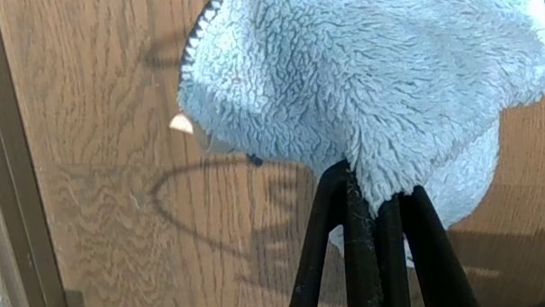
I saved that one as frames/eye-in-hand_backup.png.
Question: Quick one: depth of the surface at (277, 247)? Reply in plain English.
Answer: Looks like 552 millimeters.

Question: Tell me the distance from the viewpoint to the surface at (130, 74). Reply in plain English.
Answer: Depth: 488 millimeters.

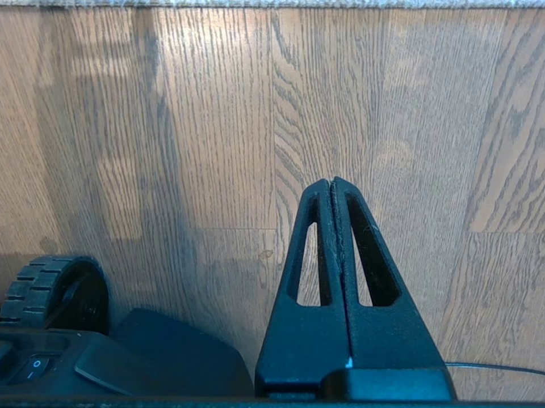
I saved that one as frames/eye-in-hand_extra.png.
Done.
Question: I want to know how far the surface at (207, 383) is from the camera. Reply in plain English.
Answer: It's 476 millimeters away.

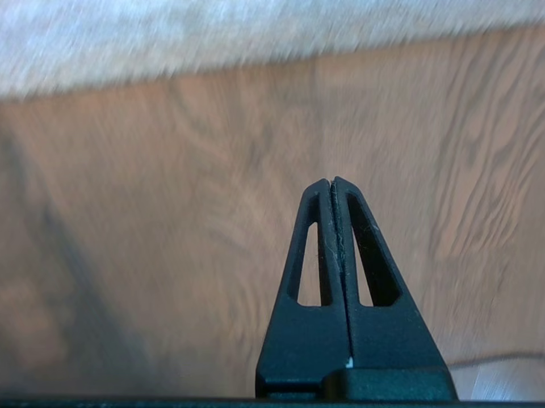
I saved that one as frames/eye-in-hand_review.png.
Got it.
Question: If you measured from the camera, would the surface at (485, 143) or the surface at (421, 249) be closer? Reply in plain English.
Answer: Going with the surface at (485, 143).

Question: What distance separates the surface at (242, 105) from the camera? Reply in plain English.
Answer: Somewhere near 319 millimeters.

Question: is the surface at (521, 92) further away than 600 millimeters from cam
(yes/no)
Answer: no

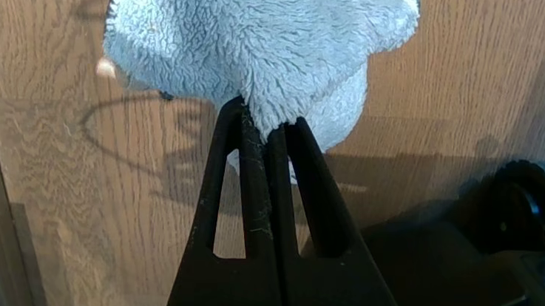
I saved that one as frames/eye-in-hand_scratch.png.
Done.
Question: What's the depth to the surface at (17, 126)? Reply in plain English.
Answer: 502 millimeters from the camera.

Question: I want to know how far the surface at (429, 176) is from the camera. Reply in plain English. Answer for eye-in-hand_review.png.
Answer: It's 379 millimeters away.

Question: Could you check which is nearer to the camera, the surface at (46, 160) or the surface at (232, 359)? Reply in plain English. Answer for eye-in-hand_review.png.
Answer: The surface at (46, 160) is closer to the camera.

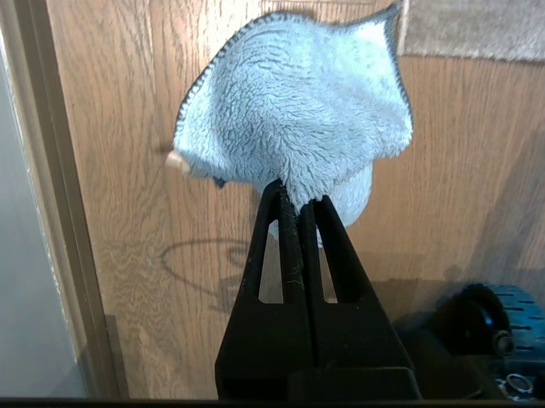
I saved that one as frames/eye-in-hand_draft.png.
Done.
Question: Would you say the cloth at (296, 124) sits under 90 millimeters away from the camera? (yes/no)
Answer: no

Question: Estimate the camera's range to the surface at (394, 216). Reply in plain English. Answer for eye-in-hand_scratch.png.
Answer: I'd estimate 611 millimeters.

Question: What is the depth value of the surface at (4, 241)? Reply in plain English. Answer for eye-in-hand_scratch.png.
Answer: Roughly 557 millimeters.

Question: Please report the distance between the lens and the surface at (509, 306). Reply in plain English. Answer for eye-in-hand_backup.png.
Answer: Around 559 millimeters.

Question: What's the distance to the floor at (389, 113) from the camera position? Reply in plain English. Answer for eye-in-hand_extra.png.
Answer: 419 millimeters.

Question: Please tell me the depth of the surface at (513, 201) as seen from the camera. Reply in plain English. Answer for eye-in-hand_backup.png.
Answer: 507 millimeters from the camera.

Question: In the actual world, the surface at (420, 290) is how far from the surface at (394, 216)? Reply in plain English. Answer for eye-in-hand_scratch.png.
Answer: roughly 176 millimeters

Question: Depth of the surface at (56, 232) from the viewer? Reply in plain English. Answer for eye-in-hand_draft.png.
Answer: I'd estimate 463 millimeters.

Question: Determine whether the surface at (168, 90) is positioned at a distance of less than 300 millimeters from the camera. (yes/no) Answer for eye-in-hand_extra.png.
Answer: no

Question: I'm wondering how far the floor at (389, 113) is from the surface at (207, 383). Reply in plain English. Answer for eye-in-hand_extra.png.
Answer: I get 407 millimeters.

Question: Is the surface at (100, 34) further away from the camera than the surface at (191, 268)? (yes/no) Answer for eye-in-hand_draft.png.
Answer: no

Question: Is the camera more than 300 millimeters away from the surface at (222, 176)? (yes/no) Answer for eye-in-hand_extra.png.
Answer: yes

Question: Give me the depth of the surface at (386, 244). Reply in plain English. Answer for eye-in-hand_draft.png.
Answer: The camera is 548 millimeters from the surface at (386, 244).

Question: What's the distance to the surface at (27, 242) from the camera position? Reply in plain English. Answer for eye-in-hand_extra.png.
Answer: I'd say 549 millimeters.

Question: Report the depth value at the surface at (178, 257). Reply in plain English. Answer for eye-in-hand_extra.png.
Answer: 532 millimeters or so.

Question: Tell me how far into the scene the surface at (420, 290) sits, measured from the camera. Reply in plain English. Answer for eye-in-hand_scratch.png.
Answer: 441 millimeters, roughly.

